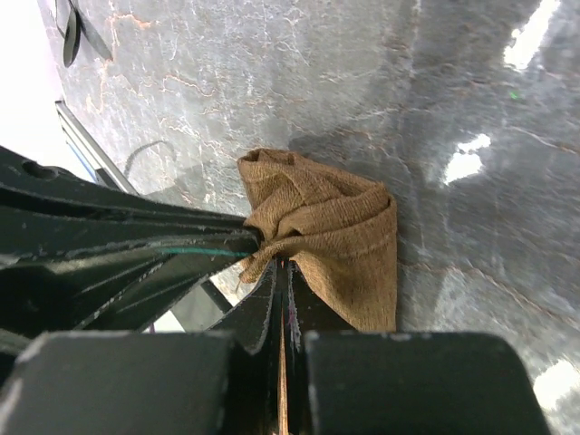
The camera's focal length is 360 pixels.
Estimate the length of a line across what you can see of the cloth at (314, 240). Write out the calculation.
Actual size ~ 5.0 cm
Opposite edges: (265, 240), (395, 240)
Apparent size = 395 - 265 = 130 px
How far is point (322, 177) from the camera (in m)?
0.130
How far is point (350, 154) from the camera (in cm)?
13.8
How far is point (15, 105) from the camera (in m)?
0.561
